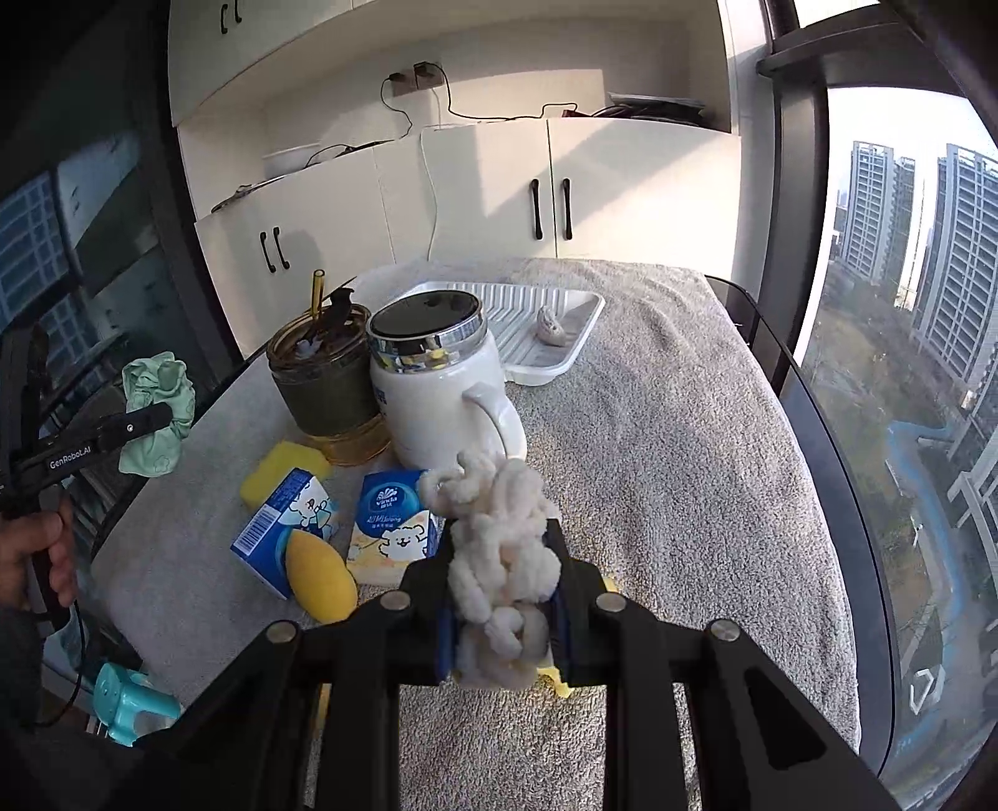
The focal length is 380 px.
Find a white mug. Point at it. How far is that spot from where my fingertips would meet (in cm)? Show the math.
Where the fingertips would meet: pixel (503, 538), depth ~ 12.9 cm
White mug: pixel (436, 393), depth ~ 21.9 cm
Ahead = object depth - fingertip depth = 21.9 - 12.9 = 9.0 cm
Right of the fingertips ~ -3.8 cm
Down from the fingertips ~ -5.9 cm
Total distance = sqrt(ahead**2 + right**2 + down**2) = sqrt(9.0**2 + (-3.8)**2 + (-5.9)**2) = 11.4 cm
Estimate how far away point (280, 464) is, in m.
0.27
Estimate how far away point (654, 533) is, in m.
0.22
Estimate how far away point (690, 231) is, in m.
0.62
